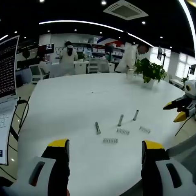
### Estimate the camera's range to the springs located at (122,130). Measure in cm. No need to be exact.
Around 33 centimeters

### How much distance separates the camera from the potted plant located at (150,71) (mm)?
Around 748 millimeters

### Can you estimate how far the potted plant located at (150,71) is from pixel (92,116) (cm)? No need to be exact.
Around 75 centimeters

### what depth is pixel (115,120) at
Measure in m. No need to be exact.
Around 0.39 meters

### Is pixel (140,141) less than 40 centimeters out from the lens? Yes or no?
Yes

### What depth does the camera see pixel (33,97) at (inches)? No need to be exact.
Around 21 inches

